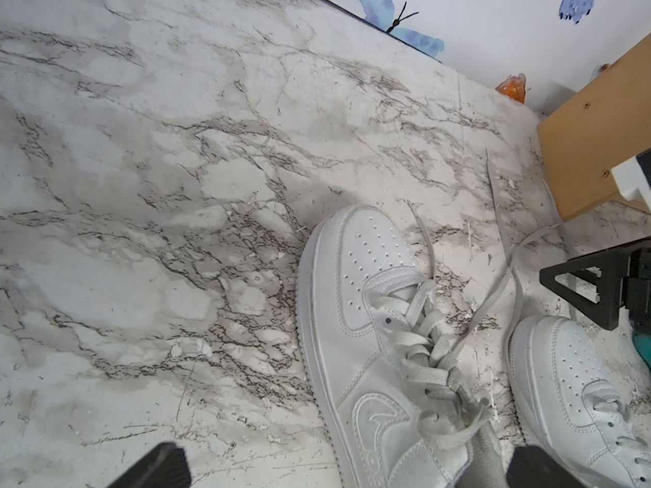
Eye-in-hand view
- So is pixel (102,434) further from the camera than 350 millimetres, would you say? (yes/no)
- no
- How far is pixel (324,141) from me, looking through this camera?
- about 354 millimetres
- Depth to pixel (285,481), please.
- about 237 millimetres
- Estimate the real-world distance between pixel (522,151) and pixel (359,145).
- about 253 millimetres
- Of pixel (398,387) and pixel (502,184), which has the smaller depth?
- pixel (398,387)
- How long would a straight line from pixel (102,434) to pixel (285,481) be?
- about 121 millimetres
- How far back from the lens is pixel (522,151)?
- about 464 millimetres
